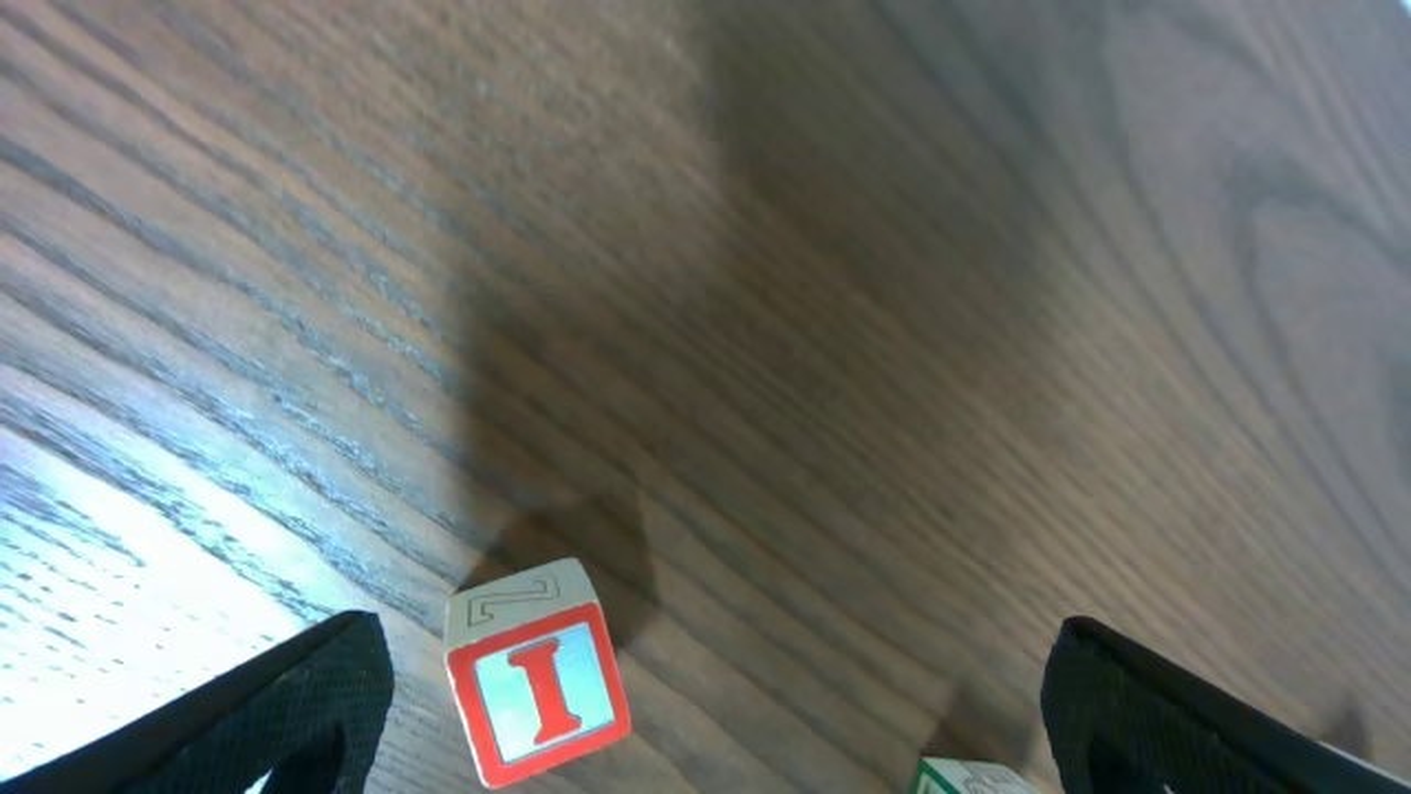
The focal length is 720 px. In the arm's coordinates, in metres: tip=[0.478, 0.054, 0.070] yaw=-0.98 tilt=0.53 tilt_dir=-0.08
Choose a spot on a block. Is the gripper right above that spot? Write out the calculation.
Block: at (532, 662)
Going straight down, the gripper lands at: (591, 523)
Error right in the image ≈ -0.017 m
Error up in the image ≈ -0.020 m
Image right, in the arm's axes = (cos(yaw), sin(yaw)) = (cos(-0.98), sin(-0.98)) = (0.557, -0.830)
Image up, in the arm's axes = (-sin(yaw), cos(yaw)) = (0.830, 0.557)
Move = error right × image right + error up × image up = -0.017 × (0.557, -0.830) + (-0.020) × (0.830, 0.557) = (-0.026, 0.003) m
Goal = tip + move = (0.478, 0.054) + (-0.026, 0.003) = (0.452, 0.057) m
Length of the move = √((-0.026)² + 0.003²) = 0.026 m
Lined up (within 0.02 m)? 0.026 ≥ 0.02, so no
